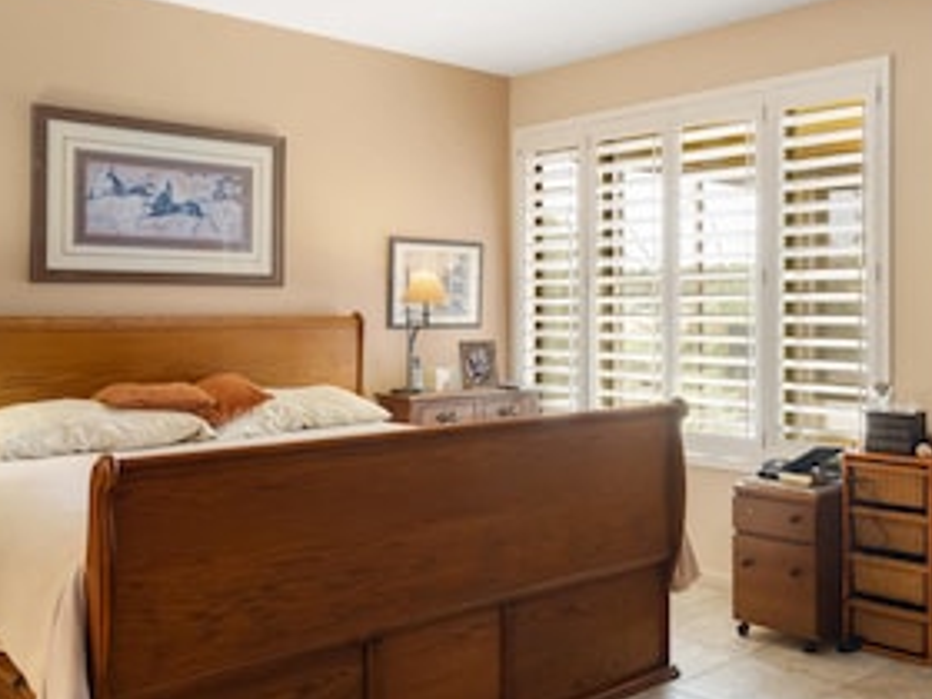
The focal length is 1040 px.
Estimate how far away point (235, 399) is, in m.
4.395
